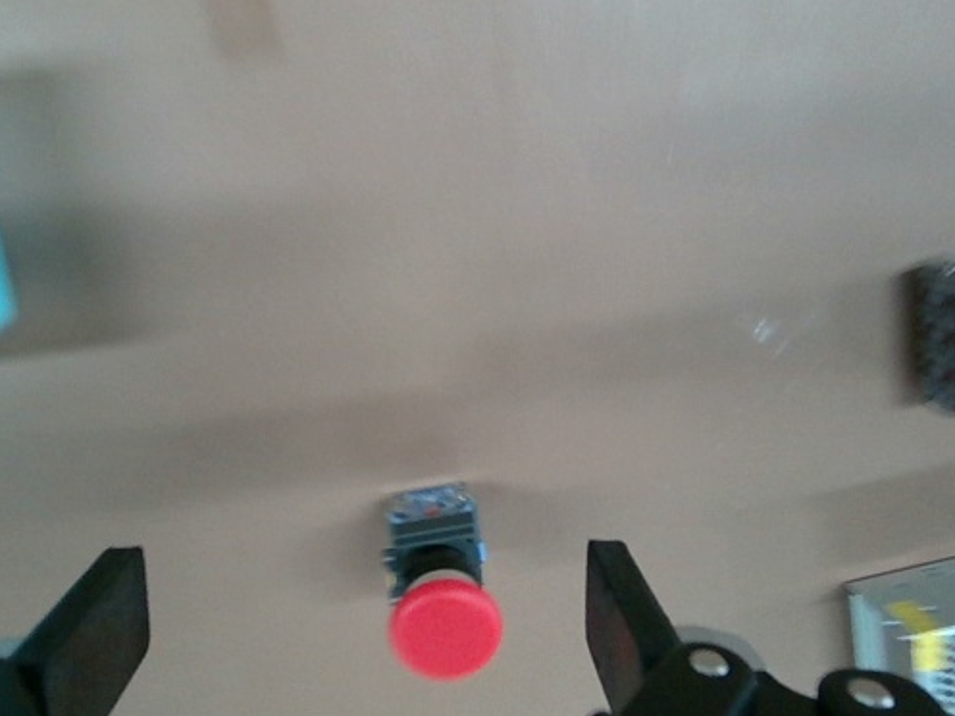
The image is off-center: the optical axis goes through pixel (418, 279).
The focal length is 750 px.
Output the position of the red button relative to the camera: x, y, z in centimetres, axes x right, y down, z forward.
Answer: (1.0, 12.1, 26.1)
